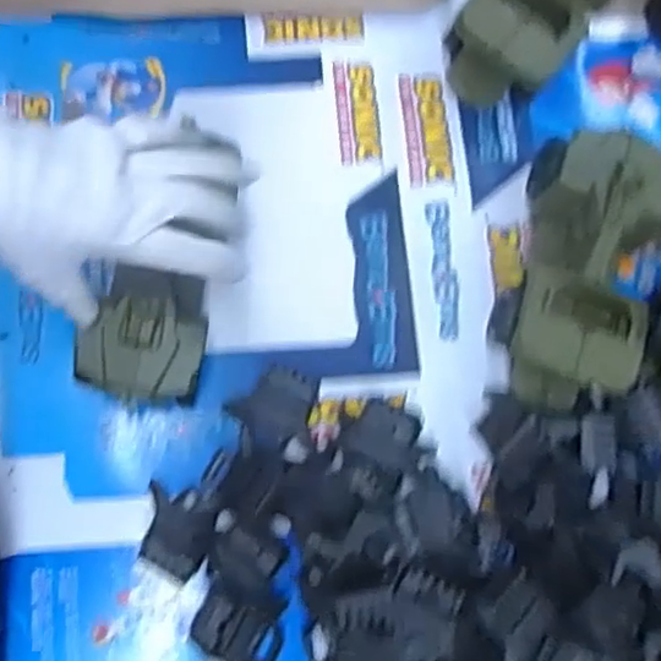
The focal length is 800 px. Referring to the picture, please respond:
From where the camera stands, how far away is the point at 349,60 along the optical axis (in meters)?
0.602

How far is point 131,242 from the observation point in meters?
0.401

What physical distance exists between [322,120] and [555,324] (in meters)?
0.217

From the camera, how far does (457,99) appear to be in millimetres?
617

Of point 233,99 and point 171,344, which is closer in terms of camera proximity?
point 171,344

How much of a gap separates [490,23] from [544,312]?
0.200 m

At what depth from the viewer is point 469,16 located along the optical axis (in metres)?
0.558

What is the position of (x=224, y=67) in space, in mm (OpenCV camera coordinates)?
(-82, -201, 597)

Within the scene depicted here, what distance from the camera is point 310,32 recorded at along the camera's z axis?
1.955 ft

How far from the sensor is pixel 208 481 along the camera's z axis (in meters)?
0.528

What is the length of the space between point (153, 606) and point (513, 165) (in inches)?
15.92

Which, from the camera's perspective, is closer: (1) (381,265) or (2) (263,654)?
(2) (263,654)

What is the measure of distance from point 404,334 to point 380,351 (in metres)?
0.022

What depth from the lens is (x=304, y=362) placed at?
560 millimetres

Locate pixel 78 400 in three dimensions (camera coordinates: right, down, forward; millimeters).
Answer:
(-174, 48, 533)

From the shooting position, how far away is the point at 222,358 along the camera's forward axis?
550mm

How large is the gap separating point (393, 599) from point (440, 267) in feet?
0.749

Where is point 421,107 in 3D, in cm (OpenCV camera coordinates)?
(6.5, -16.8, 61.2)

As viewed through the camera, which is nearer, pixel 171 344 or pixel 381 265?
pixel 171 344

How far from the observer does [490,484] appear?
0.565 metres
